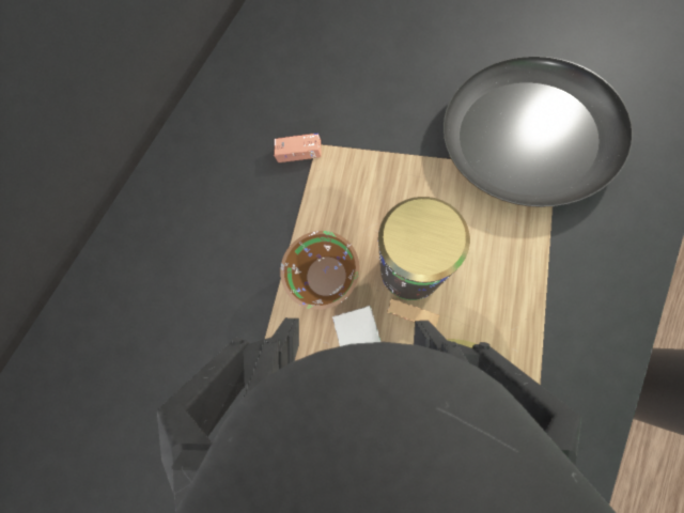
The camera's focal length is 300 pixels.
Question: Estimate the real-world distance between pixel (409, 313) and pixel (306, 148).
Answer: About 23cm.

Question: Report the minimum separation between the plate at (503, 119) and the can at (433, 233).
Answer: About 8cm.

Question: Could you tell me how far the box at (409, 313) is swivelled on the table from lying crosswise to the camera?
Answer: About 21 deg.

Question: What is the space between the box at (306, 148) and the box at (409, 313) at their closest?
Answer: About 20cm.

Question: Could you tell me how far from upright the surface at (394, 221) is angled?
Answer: About 89 deg.

